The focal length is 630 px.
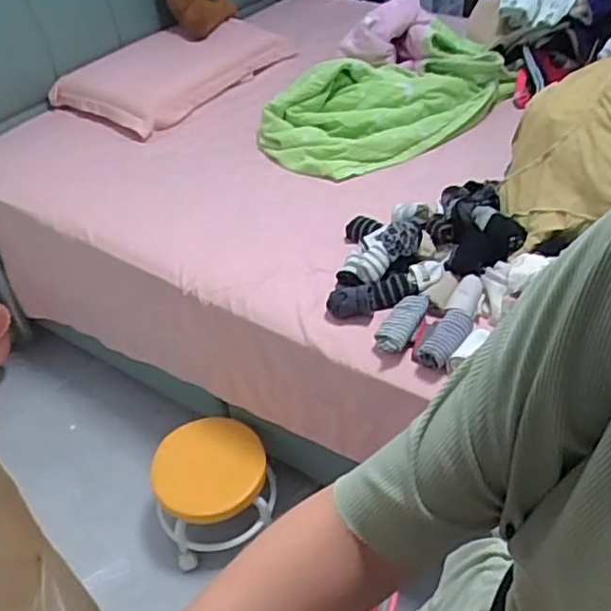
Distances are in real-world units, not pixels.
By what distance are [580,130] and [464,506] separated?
41.75 inches

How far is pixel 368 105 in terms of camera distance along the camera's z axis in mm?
1679

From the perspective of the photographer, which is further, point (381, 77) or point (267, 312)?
point (381, 77)

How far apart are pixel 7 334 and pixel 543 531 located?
5.916ft

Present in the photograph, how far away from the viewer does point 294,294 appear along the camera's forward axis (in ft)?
4.183

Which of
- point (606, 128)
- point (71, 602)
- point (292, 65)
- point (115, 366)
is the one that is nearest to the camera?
point (71, 602)

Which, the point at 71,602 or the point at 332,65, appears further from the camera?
the point at 332,65

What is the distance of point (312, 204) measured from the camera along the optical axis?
1564 millimetres

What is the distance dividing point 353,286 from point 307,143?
58.4 cm

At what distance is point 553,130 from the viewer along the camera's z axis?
1.226 meters

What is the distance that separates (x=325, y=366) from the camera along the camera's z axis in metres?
1.211

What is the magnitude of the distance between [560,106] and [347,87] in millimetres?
654

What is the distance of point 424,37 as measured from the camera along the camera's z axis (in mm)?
1724

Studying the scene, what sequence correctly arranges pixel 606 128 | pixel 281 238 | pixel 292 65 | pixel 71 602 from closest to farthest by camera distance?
pixel 71 602
pixel 606 128
pixel 281 238
pixel 292 65

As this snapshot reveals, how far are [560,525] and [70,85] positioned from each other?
201.7 centimetres

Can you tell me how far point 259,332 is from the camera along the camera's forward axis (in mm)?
1289

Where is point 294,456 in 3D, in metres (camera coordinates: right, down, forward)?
(-0.027, 0.364, 1.518)

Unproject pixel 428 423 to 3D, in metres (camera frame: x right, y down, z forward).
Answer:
(0.063, 0.061, 0.326)

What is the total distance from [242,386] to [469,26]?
1.333 m

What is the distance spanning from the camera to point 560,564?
0.935 feet

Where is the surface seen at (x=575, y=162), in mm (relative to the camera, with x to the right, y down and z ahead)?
(504, -266, 1179)

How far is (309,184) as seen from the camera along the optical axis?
62.56 inches

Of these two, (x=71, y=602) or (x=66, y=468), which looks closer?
(x=71, y=602)
